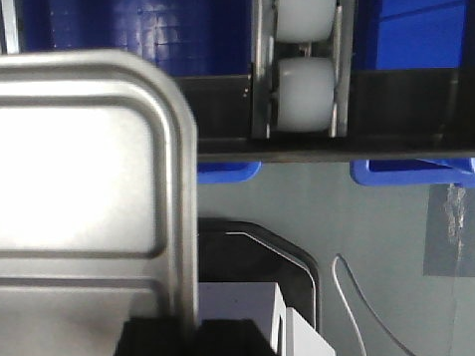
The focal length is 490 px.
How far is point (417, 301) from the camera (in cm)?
97.5
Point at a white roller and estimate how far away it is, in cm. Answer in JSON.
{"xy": [306, 80], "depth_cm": 19.9}
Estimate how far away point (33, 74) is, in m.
0.114
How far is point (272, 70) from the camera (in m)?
0.206
